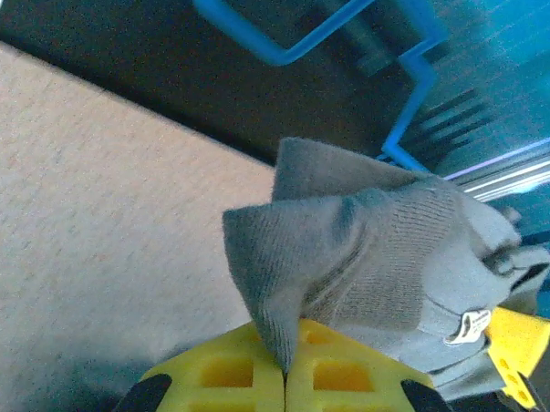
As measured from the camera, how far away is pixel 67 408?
0.26m

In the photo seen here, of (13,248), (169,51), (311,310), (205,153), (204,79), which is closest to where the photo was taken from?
(311,310)

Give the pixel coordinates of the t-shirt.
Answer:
[380, 255]

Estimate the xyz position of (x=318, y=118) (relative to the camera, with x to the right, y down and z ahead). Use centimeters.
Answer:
(6.1, -12.1, 49.4)

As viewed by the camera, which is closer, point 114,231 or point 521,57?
point 114,231

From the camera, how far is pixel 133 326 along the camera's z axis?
1.057 feet

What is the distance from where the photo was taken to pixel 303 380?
0.06 meters

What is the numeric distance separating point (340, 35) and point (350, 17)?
0.83 inches

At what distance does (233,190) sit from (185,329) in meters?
0.20

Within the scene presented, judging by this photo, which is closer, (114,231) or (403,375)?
(403,375)

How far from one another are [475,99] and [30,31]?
531 millimetres

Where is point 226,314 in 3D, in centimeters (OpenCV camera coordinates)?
(-5.5, 12.4, 40.4)

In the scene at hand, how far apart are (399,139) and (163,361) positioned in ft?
1.50

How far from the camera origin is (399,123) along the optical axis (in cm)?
52.4

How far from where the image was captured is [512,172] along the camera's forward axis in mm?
685

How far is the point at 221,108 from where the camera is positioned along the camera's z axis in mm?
451

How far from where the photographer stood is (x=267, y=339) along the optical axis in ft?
0.24

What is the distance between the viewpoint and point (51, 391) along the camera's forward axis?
10.28 inches
